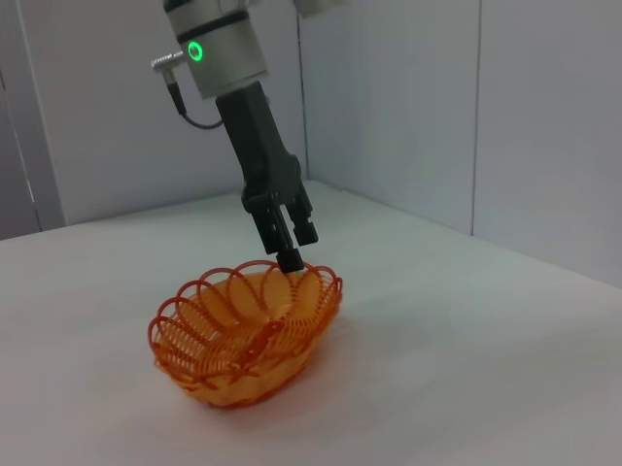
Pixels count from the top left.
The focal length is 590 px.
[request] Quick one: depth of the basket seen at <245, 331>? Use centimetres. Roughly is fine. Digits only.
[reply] 47
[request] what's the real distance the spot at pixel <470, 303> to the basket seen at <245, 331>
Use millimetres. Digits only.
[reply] 203
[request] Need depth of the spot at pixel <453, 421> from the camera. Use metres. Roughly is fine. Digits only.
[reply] 0.37
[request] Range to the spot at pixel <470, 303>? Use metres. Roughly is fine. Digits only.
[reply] 0.53
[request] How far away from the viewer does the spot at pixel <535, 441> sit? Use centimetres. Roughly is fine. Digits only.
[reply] 35
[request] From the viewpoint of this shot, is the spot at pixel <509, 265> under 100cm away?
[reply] Yep
